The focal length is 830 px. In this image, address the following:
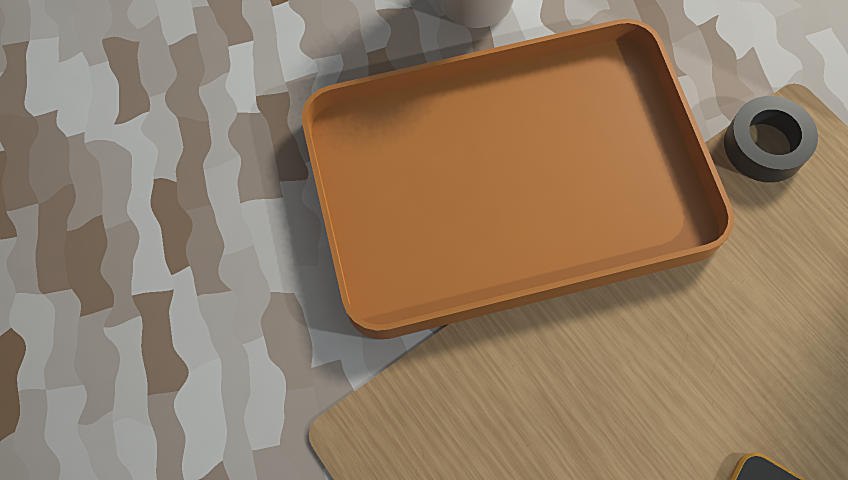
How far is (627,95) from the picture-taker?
1.789 feet

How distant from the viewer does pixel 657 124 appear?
1.763 ft

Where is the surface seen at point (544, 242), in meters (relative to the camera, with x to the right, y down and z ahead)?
(0.074, 0.002, 0.510)

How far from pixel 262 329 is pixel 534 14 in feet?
0.925

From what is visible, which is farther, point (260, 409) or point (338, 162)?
point (338, 162)

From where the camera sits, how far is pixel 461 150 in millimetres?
534

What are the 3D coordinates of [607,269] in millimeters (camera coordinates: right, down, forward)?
(106, 17, 484)

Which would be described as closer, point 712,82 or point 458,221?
point 458,221

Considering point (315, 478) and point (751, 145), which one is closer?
point (315, 478)

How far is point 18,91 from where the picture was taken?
562mm

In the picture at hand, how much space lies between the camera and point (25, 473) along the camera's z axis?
1.549 ft

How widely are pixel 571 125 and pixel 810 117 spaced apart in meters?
0.147

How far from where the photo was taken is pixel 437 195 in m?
0.523

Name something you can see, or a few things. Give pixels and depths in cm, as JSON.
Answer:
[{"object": "tray", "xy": [511, 177], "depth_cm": 52.6}]

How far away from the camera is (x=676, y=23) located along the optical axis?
1.872 ft

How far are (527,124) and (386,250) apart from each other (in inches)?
4.90

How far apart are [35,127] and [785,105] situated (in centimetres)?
48.5

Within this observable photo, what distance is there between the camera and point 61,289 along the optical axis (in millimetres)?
511
